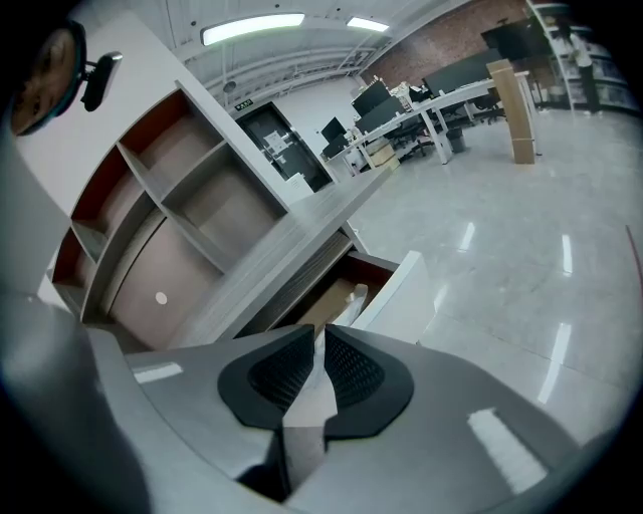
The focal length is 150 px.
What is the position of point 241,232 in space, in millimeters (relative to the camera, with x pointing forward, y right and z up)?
(503, -287, 75)

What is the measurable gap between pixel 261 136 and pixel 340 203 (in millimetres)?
3816

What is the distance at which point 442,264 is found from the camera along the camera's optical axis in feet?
2.41

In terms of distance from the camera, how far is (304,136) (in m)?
3.01

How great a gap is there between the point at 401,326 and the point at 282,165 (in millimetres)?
3675

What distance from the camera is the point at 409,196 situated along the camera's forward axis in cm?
147.1

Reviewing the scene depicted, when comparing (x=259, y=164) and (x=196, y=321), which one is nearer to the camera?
(x=196, y=321)

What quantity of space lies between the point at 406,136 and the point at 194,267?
129.04 inches

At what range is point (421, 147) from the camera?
6.799ft

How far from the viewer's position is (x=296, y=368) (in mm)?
81

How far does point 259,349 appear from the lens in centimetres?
6.2

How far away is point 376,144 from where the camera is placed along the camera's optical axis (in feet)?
7.20

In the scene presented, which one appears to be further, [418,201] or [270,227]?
[418,201]

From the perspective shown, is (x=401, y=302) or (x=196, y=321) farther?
(x=196, y=321)

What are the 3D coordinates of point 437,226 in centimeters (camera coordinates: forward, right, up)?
(94.8, 83.8, 19.7)

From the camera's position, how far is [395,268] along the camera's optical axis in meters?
0.15

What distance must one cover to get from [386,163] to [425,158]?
663 millimetres

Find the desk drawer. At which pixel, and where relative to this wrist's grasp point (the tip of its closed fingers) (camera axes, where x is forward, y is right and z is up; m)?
(402, 292), offset (0.012, 0.075, 0.020)
